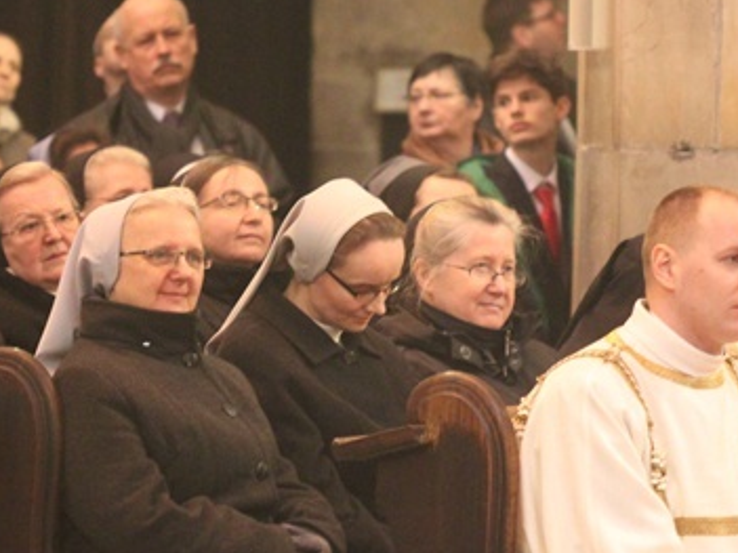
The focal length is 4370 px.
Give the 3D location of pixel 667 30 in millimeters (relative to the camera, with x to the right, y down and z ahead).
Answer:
(1005, -828, 14707)

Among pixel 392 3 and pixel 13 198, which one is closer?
pixel 13 198

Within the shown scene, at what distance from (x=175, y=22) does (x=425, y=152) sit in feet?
3.91

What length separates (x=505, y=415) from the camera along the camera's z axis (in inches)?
363

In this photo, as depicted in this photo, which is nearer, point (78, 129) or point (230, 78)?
point (78, 129)

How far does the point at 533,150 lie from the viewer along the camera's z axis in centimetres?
1670

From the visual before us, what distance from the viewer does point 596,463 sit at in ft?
30.3

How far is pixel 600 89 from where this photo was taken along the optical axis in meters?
15.0

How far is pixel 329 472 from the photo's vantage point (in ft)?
35.3

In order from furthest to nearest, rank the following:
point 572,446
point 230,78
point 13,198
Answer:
point 230,78 → point 13,198 → point 572,446

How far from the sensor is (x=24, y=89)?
22325 millimetres

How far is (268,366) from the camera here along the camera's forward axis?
10900 mm

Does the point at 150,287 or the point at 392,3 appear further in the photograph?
the point at 392,3

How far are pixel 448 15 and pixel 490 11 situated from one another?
2525 millimetres

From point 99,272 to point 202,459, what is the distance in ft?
1.98

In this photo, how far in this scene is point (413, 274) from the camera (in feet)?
39.8

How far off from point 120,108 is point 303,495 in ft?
24.0

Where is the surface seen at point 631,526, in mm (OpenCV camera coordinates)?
(554, 527, 9207)

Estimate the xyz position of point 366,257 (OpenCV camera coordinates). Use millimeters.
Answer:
(-5, -48, 11110)

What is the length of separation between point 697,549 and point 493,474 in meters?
0.55

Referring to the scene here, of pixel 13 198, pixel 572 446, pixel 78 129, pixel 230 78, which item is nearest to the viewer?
pixel 572 446

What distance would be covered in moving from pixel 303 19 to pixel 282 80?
0.38 metres

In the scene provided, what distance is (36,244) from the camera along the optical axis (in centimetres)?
1274
